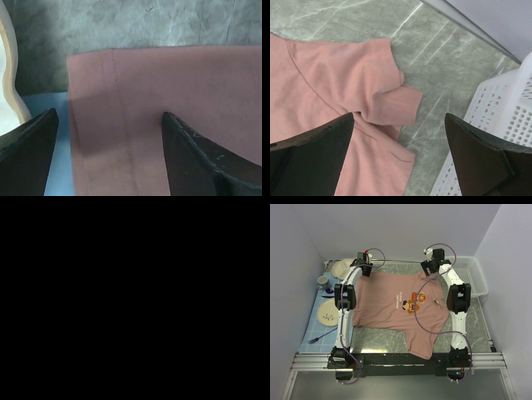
1. Give the horizontal offset in the image from the fingertips to the stitched hem seen at [120, 147]. Tell me briefly.
Looks like 0.007 meters right.
